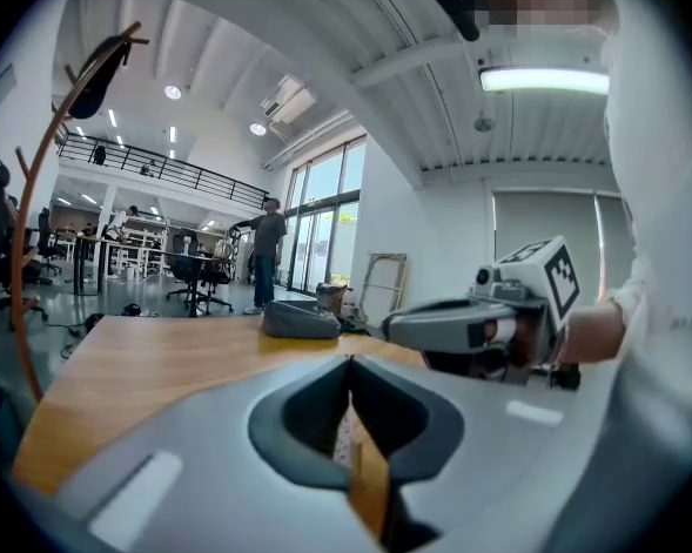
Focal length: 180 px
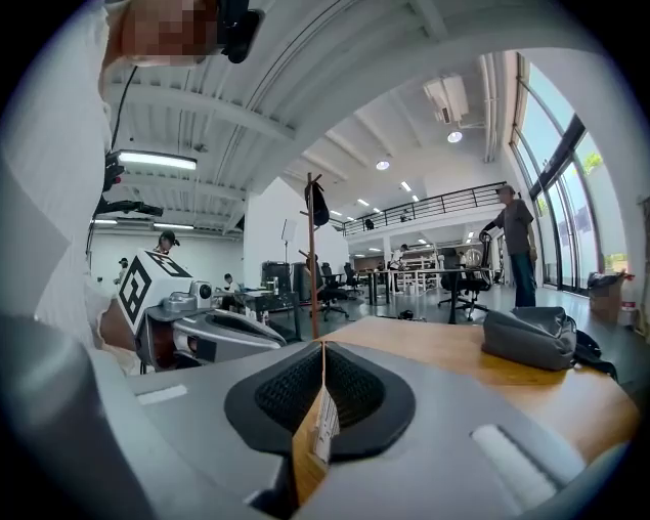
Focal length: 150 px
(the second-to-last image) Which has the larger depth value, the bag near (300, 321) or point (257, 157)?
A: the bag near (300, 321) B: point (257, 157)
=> B: point (257, 157)
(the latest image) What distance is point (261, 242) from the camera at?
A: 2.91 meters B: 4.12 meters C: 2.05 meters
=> A: 2.91 meters
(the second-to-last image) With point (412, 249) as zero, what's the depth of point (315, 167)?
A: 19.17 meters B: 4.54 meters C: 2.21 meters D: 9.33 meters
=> C: 2.21 meters
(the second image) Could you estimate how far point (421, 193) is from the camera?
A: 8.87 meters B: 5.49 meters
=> B: 5.49 meters
